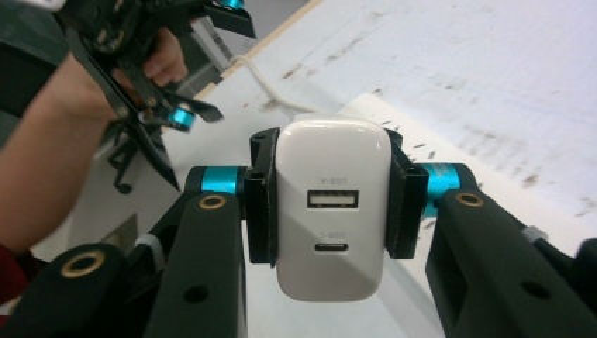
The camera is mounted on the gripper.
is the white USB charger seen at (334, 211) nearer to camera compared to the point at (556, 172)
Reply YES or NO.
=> YES.
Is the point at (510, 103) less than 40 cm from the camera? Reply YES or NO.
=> YES.
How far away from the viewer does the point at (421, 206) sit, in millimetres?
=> I'd estimate 86 mm.
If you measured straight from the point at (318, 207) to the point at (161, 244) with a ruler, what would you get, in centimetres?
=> About 4 cm, straight-line.
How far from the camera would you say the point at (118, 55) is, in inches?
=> 9 in.
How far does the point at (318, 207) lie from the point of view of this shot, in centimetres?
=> About 9 cm.
